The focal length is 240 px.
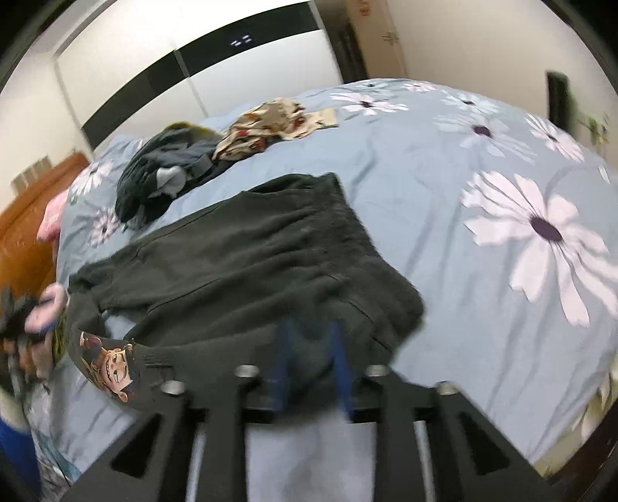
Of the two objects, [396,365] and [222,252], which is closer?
[396,365]

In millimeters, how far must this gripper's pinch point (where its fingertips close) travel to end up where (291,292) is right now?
53

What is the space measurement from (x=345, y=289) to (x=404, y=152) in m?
0.28

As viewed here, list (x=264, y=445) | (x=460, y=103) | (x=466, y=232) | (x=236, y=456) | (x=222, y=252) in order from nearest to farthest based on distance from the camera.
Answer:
(x=236, y=456) < (x=264, y=445) < (x=466, y=232) < (x=222, y=252) < (x=460, y=103)

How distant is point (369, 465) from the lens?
0.347 ft

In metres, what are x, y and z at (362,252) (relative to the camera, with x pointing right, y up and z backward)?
(0.046, 0.010, -0.199)

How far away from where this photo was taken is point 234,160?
0.54 m

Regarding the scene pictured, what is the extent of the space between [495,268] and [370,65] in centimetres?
317.0

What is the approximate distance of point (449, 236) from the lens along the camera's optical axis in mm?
202

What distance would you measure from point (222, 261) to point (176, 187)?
397mm

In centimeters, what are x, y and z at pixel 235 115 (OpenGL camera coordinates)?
(-27.0, 55.7, -73.2)

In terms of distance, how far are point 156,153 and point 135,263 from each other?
32.0 centimetres

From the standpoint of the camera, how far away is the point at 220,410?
0.06 metres

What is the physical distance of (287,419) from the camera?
0.473ft

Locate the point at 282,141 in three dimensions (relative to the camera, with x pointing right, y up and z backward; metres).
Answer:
(-0.062, 0.297, -0.521)

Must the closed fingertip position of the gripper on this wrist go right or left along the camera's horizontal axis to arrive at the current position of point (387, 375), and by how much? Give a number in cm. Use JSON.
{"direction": "right", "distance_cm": 2.7}

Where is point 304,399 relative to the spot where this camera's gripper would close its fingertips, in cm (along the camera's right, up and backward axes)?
(-0.4, -5.8, -1.8)

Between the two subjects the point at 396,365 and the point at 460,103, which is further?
the point at 460,103

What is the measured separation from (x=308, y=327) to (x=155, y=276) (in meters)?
0.28

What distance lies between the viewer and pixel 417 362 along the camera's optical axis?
0.464 feet

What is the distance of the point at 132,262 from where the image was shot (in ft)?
1.26

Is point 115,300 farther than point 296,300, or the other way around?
point 115,300

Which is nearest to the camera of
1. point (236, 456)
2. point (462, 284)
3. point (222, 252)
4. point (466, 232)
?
point (236, 456)

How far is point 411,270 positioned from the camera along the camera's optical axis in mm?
195

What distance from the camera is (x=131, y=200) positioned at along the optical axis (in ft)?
1.43

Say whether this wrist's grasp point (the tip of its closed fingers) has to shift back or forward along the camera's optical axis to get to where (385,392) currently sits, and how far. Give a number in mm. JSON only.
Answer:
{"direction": "back", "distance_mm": 63}

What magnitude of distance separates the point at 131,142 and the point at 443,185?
121.4 cm
